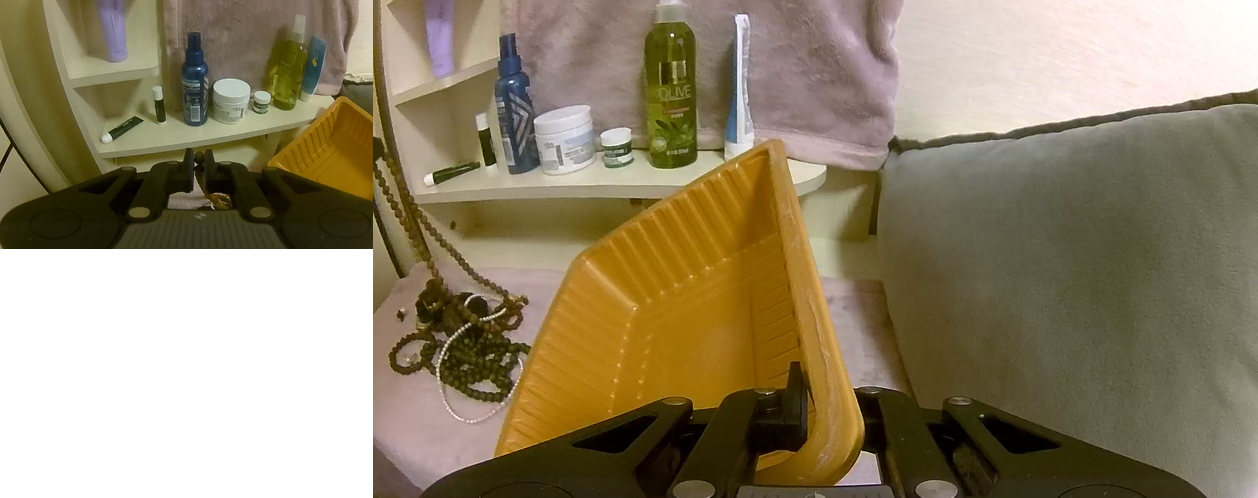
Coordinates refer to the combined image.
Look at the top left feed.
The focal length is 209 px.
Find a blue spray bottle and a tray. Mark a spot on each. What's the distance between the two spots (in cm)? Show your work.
Blue spray bottle: pixel (194, 82), depth ~ 30.2 cm
Tray: pixel (353, 149), depth ~ 33.9 cm
Difference in the image plane ~ 34.3 cm
Depth difference = 33.9 - 30.2 = 3.7 cm
Total distance = sqrt(difference in the image plane**2 + depth difference**2) = sqrt(34.3**2 + 3.7**2) = 34.5 cm
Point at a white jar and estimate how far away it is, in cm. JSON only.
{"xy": [230, 100], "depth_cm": 32.6}
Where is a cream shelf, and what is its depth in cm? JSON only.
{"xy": [205, 132], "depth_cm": 33.5}
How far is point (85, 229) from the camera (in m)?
0.048
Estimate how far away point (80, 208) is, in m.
0.057
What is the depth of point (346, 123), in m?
0.357
